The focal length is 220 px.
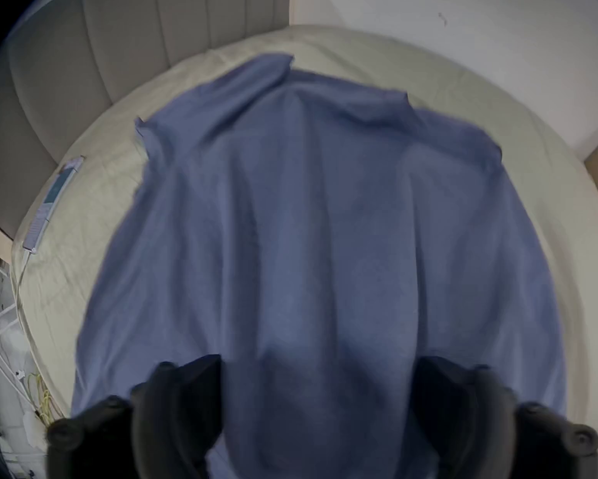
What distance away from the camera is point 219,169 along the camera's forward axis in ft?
0.633

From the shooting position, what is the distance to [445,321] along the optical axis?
0.129 meters

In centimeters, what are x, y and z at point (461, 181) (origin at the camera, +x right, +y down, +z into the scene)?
(16.2, -6.3, 17.7)

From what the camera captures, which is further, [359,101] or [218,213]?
[359,101]

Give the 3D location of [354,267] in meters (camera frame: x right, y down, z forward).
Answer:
(0.038, 0.019, 0.148)

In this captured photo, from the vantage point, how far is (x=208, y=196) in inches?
7.39

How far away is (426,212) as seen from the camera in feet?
0.544

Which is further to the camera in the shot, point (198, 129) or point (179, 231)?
point (198, 129)

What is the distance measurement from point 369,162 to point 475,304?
0.156 metres

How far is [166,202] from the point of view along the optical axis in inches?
7.67

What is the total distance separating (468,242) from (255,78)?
275 mm

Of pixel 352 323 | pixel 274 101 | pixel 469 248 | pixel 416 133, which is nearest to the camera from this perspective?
pixel 352 323

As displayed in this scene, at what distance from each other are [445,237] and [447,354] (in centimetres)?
9.5

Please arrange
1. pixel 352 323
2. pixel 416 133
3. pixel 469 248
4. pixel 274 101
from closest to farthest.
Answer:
pixel 352 323 → pixel 469 248 → pixel 416 133 → pixel 274 101

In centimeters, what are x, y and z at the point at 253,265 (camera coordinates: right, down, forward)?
(-3.3, 1.9, 15.5)

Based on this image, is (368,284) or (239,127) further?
(239,127)

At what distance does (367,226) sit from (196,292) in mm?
141

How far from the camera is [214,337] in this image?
0.462 feet

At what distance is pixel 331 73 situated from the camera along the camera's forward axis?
10.57 inches

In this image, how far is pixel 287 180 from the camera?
0.181m

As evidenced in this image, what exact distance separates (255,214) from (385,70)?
1.161ft

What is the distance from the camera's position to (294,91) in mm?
227

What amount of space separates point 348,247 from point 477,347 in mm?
132
